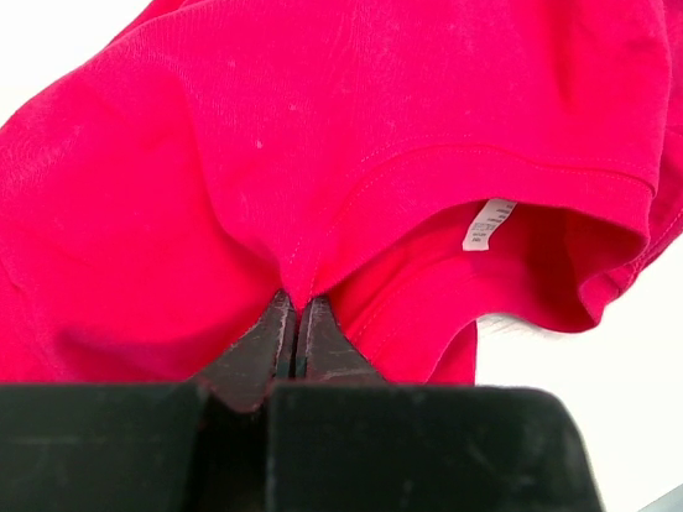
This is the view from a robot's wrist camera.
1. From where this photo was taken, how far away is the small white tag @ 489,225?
The small white tag @ 489,225 lies at roughly 8.5 inches from the camera.
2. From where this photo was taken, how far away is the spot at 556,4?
The spot at 556,4 lies at roughly 7.4 inches from the camera.
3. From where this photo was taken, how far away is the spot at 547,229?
The spot at 547,229 lies at roughly 8.7 inches from the camera.
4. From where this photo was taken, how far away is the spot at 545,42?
The spot at 545,42 lies at roughly 7.4 inches from the camera.
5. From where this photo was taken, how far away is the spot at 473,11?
The spot at 473,11 lies at roughly 7.0 inches from the camera.
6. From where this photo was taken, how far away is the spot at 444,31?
The spot at 444,31 lies at roughly 6.8 inches from the camera.
